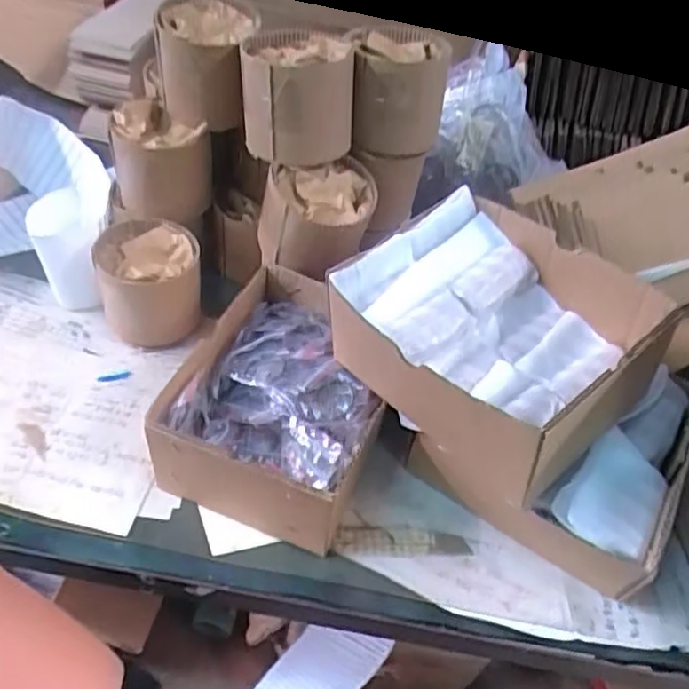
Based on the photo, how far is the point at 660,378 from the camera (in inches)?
19.50

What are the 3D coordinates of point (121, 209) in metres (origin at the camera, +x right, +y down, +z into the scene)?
(-0.214, -0.129, 0.638)

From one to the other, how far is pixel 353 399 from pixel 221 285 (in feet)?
0.819

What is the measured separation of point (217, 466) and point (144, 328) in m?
0.213

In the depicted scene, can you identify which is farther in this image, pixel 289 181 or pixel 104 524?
pixel 289 181

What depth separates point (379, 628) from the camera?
0.509m

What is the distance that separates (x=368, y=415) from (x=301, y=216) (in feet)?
0.568

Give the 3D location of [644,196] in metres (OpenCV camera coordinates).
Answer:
(0.263, -0.130, 0.584)

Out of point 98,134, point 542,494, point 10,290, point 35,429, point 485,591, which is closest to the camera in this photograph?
point 542,494

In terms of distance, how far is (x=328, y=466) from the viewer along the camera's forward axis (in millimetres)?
495

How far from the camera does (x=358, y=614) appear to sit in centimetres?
49.5

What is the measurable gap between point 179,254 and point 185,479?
223 mm

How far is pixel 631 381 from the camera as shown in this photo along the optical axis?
1.448 feet

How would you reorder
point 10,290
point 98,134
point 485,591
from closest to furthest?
1. point 485,591
2. point 10,290
3. point 98,134

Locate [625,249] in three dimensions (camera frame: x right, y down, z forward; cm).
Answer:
(23.6, -8.0, 56.1)

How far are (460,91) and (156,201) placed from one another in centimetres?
33.0

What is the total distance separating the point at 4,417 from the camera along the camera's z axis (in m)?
0.566

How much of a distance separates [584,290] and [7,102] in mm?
638

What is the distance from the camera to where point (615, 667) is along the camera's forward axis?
493 mm

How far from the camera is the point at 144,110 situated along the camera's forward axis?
620 mm

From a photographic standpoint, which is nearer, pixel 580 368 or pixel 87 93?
pixel 580 368

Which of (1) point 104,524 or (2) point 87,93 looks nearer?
(1) point 104,524

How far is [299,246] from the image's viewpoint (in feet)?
1.910
